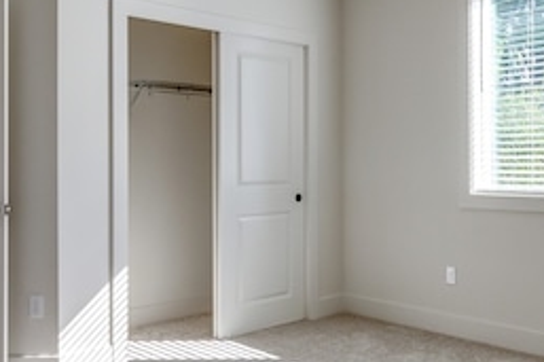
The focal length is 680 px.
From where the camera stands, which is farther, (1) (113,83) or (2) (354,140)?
(2) (354,140)

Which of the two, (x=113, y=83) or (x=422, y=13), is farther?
(x=422, y=13)

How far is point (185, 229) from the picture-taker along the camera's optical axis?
5485mm

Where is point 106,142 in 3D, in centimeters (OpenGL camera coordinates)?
(-95, 22, -397)

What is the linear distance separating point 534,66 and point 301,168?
179cm

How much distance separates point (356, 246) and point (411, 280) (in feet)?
1.88

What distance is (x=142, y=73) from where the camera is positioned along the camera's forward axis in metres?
5.24

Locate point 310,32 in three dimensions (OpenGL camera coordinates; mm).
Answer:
(293, 1112, -5128)

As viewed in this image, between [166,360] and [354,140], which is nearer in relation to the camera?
[166,360]

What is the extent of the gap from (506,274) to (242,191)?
1.84m

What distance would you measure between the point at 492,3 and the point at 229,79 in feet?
5.89

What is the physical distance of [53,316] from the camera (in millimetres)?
3743

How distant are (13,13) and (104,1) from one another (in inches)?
19.7

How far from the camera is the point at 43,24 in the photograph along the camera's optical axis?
375cm

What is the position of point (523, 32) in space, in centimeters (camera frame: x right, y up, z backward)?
(159, 93, -424)

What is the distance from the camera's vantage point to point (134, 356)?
167 inches

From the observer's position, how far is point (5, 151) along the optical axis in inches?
141

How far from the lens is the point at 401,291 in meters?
4.94

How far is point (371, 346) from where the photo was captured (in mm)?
4353

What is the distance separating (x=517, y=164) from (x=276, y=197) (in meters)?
1.69

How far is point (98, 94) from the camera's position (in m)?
3.94
